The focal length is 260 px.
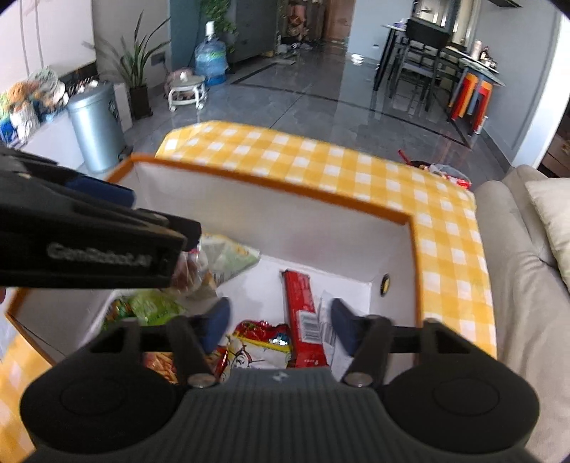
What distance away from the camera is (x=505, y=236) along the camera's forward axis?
0.459 meters

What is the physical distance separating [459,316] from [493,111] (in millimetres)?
2621

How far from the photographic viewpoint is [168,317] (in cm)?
19.9

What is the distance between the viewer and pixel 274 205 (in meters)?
0.248

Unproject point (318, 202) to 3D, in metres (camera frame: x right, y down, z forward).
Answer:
(0.033, -0.033, 0.232)

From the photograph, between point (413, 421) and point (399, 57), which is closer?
point (413, 421)

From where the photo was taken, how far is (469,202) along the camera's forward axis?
17.45 inches

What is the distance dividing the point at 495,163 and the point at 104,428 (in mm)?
2472

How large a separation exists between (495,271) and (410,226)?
0.443 metres

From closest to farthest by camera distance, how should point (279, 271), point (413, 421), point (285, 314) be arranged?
point (413, 421) → point (285, 314) → point (279, 271)

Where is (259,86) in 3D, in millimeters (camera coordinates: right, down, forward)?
(-178, -1283, 1965)

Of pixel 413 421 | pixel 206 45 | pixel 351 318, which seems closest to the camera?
pixel 413 421

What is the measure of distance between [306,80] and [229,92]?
82.8 cm

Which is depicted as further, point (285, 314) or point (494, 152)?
point (494, 152)

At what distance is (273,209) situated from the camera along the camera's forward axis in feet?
0.823

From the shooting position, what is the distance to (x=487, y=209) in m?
0.550

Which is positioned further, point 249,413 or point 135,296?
point 135,296

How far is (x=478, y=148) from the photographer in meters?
1.732

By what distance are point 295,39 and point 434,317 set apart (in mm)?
4842

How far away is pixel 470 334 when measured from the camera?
257mm

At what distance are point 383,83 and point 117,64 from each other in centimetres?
265.0

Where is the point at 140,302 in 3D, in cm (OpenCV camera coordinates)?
(-11.8, 5.2, 19.7)

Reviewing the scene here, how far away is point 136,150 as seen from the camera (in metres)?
1.199
